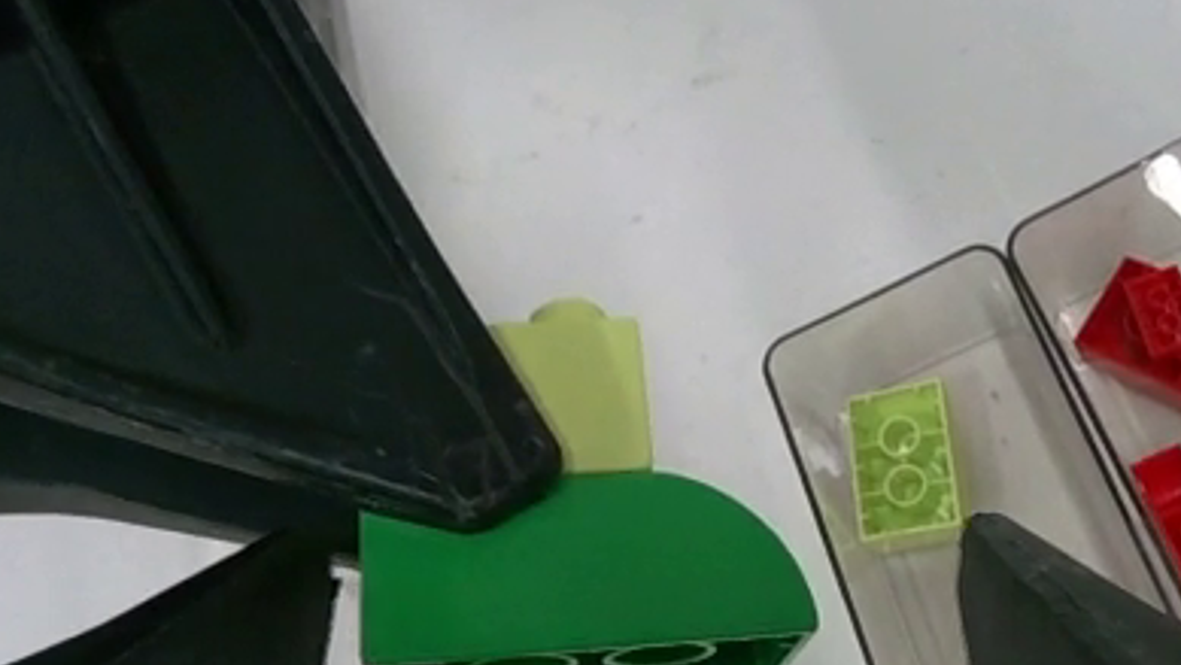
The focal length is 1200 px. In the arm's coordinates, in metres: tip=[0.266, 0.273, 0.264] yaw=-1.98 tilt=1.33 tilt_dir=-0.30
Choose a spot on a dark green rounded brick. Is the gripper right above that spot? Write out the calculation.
Dark green rounded brick: at (590, 581)
Where the gripper would land: (644, 546)
Error right in the picture ≈ 0.004 m
Error up in the picture ≈ -0.010 m
Picture right, in the arm's axes = (cos(yaw), sin(yaw)) = (cos(-1.98), sin(-1.98)) = (-0.398, -0.917)
Picture up, in the arm's axes = (-sin(yaw), cos(yaw)) = (0.917, -0.398)
Move = error right × picture right + error up × picture up = 0.004 × (-0.398, -0.917) + (-0.010) × (0.917, -0.398) = (-0.011, 0.000) m
Goal = tip + move = (0.266, 0.273) + (-0.011, 0.000) = (0.255, 0.273) m
Length of the move = √((-0.011)² + 0.000²) = 0.011 m
Lined up (within 0.02 m)? 0.011 < 0.02, so yes
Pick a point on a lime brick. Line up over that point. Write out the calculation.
Lime brick: at (900, 466)
Where the gripper would land: (644, 546)
Error right in the picture ≈ -0.016 m, after correcting for the viewing angle (in raw pixels, the point is right of the landing spot)
Error up in the picture ≈ 0.090 m
Picture right, in the arm's axes = (cos(yaw), sin(yaw)) = (cos(-1.98), sin(-1.98)) = (-0.398, -0.917)
Picture up, in the arm's axes = (-sin(yaw), cos(yaw)) = (0.917, -0.398)
Move = error right × picture right + error up × picture up = -0.016 × (-0.398, -0.917) + 0.090 × (0.917, -0.398) = (0.089, -0.021) m
Goal = tip + move = (0.266, 0.273) + (0.089, -0.021) = (0.355, 0.252) m
Length of the move = √(0.089² + (-0.021)²) = 0.091 m
Lined up before the move (within 0.02 m)? 0.091 ≥ 0.02, so no
